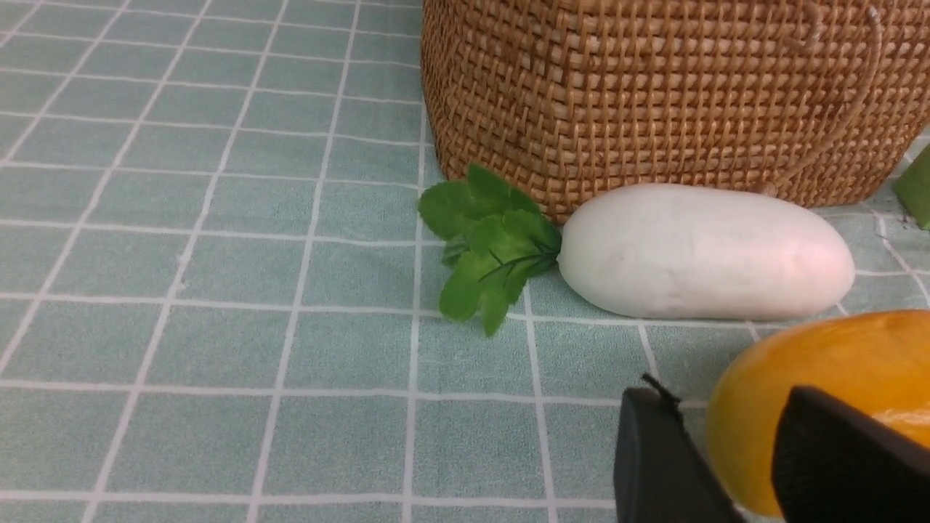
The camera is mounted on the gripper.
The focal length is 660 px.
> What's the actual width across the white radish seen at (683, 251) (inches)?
Just about 2.1 in.
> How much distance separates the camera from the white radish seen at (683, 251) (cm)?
Around 24.6 cm.
